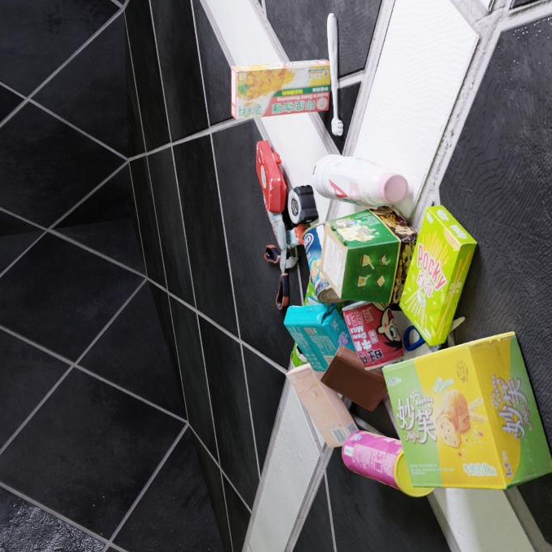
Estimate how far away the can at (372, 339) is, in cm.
106.2
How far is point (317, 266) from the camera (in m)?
1.132
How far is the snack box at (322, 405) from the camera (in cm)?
131.5
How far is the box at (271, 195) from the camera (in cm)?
143.9
